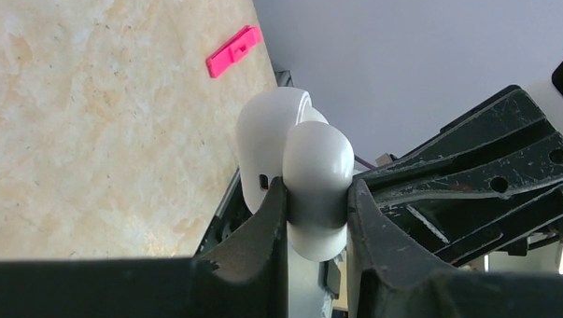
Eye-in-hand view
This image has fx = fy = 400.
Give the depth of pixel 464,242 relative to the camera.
Roughly 0.207 m
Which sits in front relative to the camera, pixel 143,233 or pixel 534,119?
Pixel 534,119
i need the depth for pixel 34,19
Roughly 0.303 m
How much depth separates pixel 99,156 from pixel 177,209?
Roughly 0.103 m
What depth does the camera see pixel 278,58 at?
Roughly 0.797 m
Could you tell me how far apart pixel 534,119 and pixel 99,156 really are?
Roughly 0.328 m
